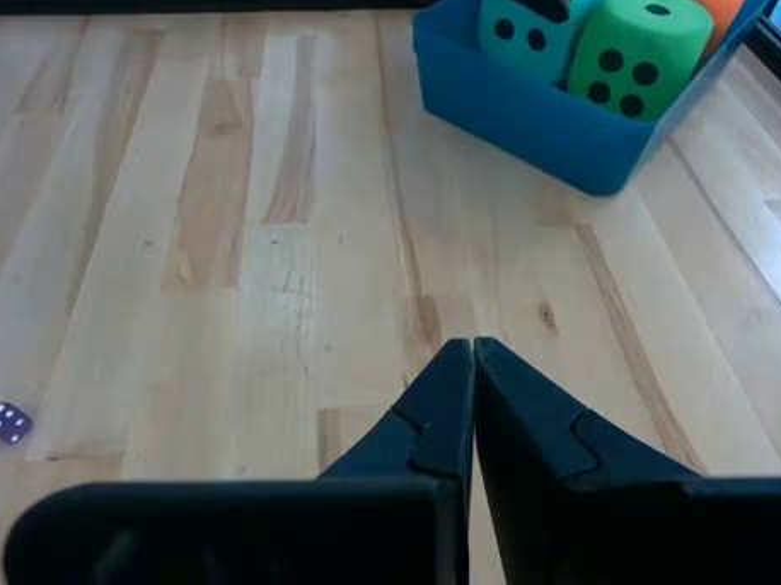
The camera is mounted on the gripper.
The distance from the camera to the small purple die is 25cm.
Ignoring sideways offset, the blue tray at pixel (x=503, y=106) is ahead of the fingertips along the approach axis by 30cm.
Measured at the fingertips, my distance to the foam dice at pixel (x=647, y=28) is 34cm.
